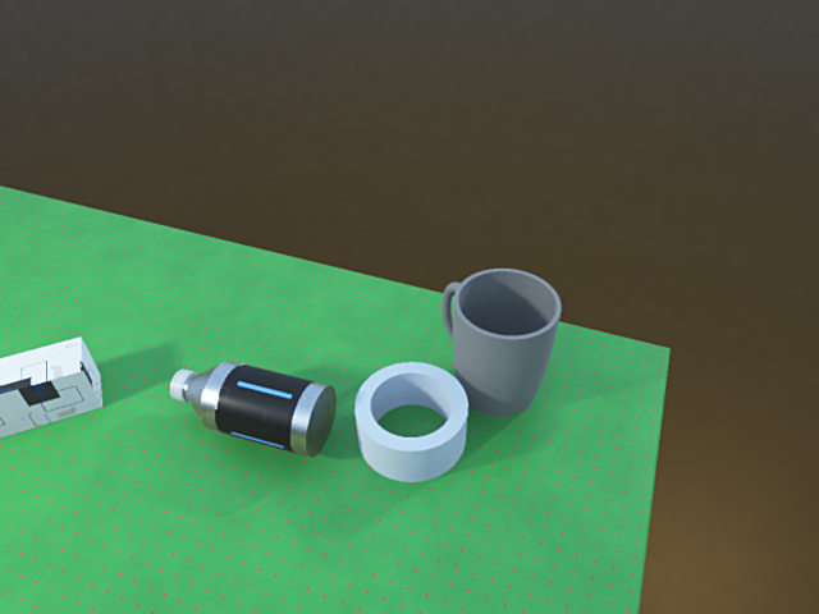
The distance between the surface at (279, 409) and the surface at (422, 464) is 136mm.
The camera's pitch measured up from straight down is 48 deg.
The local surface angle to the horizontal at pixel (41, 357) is 0 deg.
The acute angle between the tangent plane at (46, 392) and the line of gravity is 0 deg.
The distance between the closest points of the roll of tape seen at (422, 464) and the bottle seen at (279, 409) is 25mm.
